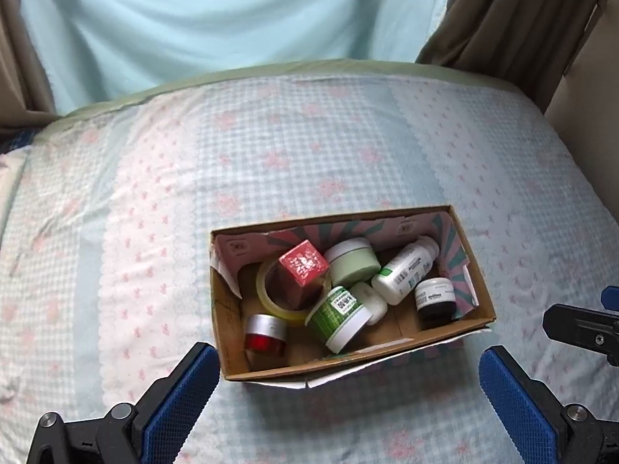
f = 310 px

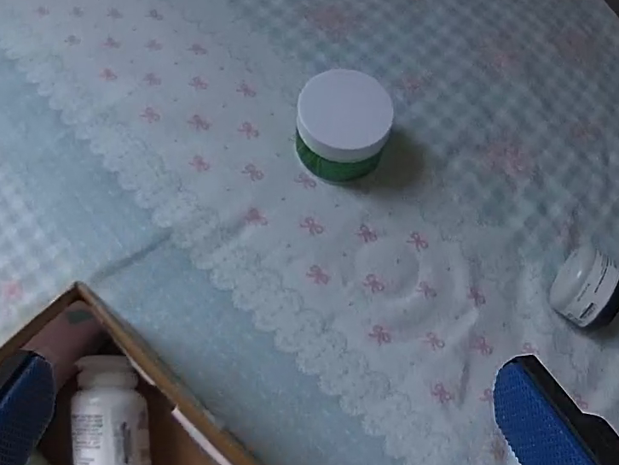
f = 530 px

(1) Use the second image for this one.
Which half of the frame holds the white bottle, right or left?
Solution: Left.
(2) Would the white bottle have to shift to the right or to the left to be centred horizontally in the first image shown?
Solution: Left.
